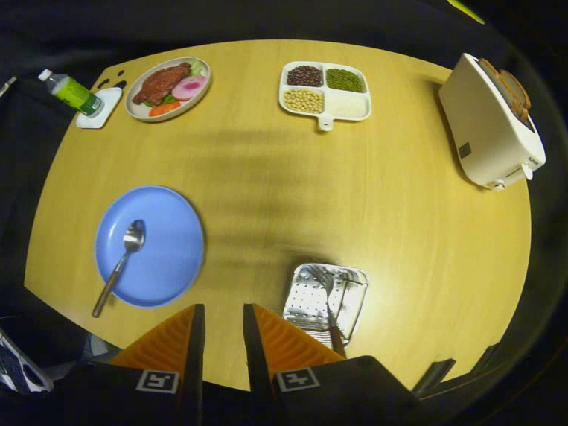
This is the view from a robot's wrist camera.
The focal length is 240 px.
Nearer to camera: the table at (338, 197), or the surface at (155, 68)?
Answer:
The table at (338, 197)
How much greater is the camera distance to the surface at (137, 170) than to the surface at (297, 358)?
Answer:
~293 millimeters
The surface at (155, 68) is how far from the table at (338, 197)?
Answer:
~528 millimeters
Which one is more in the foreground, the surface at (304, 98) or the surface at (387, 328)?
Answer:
The surface at (387, 328)
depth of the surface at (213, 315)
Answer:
~307 millimeters
